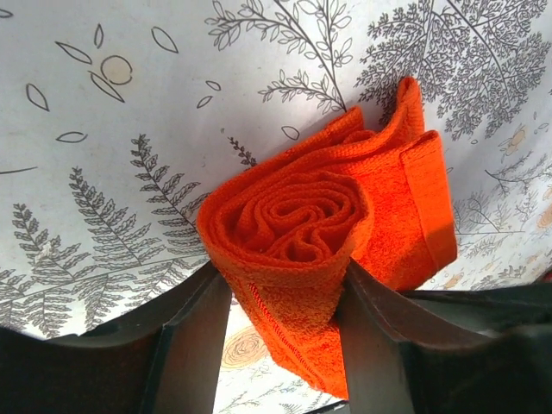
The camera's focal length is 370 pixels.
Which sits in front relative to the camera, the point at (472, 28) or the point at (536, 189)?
The point at (472, 28).

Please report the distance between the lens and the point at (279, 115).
5 inches.

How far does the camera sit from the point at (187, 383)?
3 inches.

